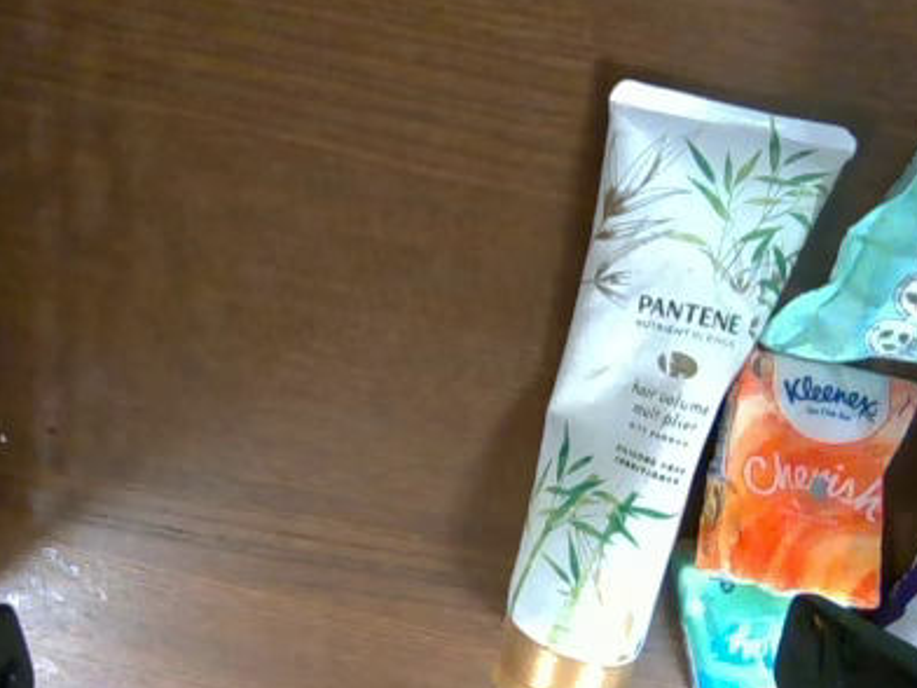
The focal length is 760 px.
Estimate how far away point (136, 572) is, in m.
0.32
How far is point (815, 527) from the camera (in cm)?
23.4
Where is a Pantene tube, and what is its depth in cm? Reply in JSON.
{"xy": [721, 172], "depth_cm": 23.4}
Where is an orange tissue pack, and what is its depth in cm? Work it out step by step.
Location: (815, 427)
Endpoints: (782, 593), (829, 366)
Apparent span = √((829 - 782)² + (593 - 366)²) = 232 px
Actual span ≈ 7.3 cm
Depth = focal length × actual span / apparent span = 760 × 7.3 / 232 = 23.9 cm
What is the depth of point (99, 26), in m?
0.27
